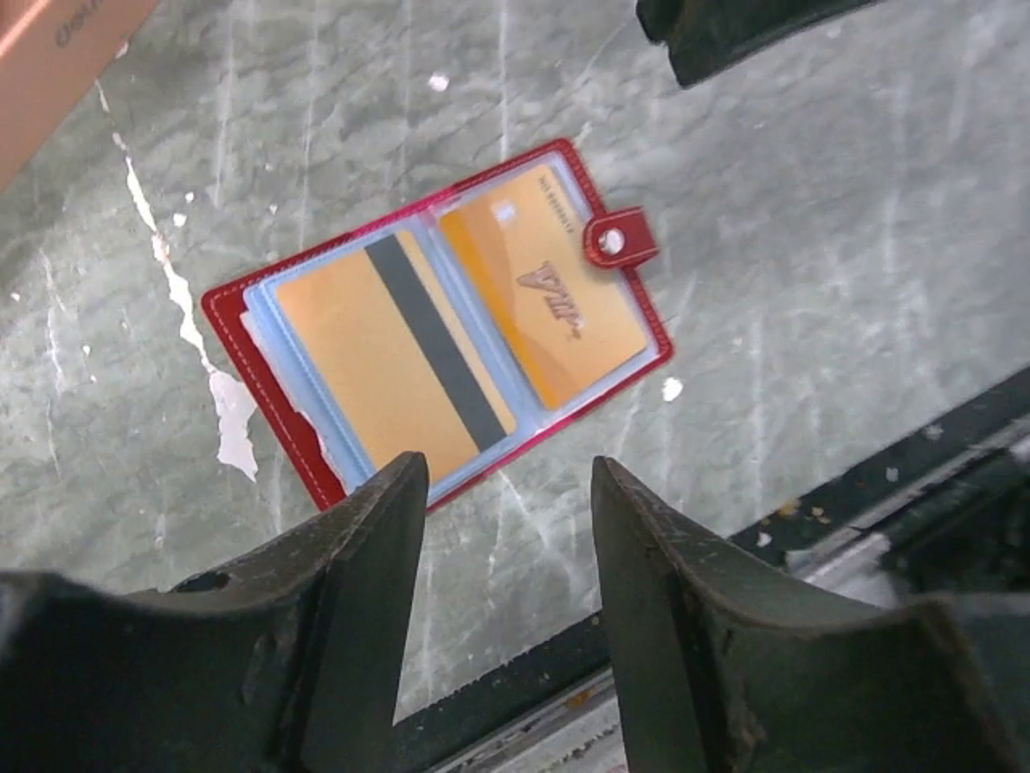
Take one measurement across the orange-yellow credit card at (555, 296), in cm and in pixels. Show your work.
Actual span ≈ 8.6 cm
Opposite edges: (492, 188), (602, 378)
Apparent span = √((602 − 492)² + (378 − 188)²) = 220 px
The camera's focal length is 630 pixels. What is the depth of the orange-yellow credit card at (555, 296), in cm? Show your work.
Distance from the camera = focal length × actual span ÷ apparent span = 630 × 8.6 ÷ 220 = 24.6 cm
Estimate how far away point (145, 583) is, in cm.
20.3
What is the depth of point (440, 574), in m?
0.237
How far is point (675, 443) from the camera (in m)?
0.276
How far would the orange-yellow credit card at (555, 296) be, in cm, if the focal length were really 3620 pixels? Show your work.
Distance from the camera = focal length × actual span ÷ apparent span = 3620 × 8.6 ÷ 220 = 141.5 cm
